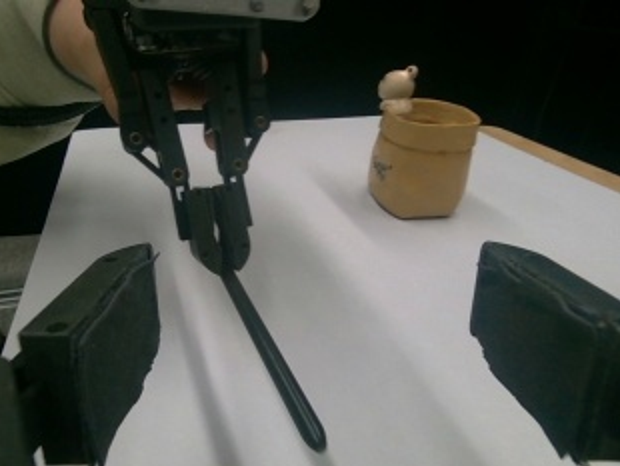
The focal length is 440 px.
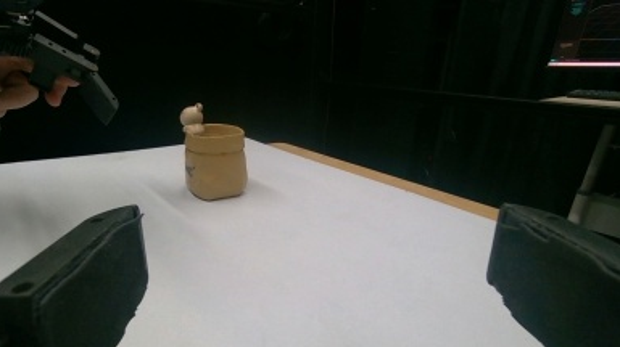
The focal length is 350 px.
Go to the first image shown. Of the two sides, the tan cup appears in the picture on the right.
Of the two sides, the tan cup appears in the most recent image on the left.
